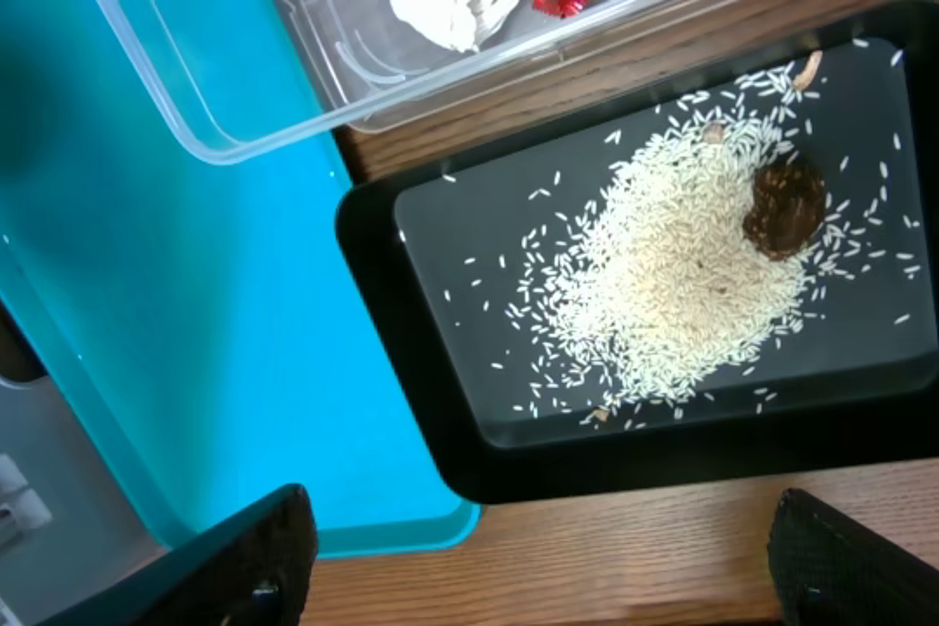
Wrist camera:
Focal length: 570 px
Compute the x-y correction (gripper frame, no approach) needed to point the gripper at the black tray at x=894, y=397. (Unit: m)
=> 0.176 meters right; 0.084 meters down
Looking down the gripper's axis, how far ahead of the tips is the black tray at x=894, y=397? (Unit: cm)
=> ~16.5 centimeters
